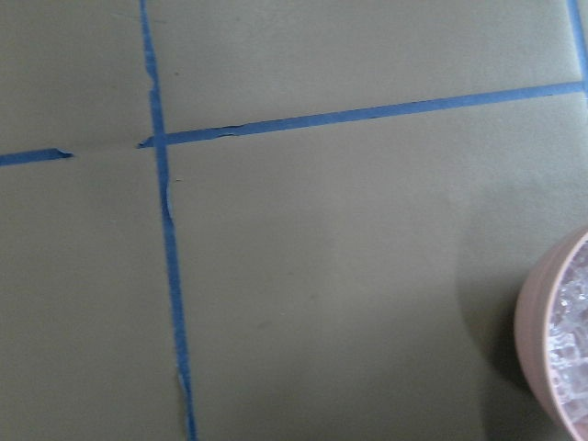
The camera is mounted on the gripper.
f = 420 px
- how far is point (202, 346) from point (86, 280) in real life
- 11.2 cm
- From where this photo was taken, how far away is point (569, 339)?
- 32.0 cm
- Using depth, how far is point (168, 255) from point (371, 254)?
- 17.6 cm
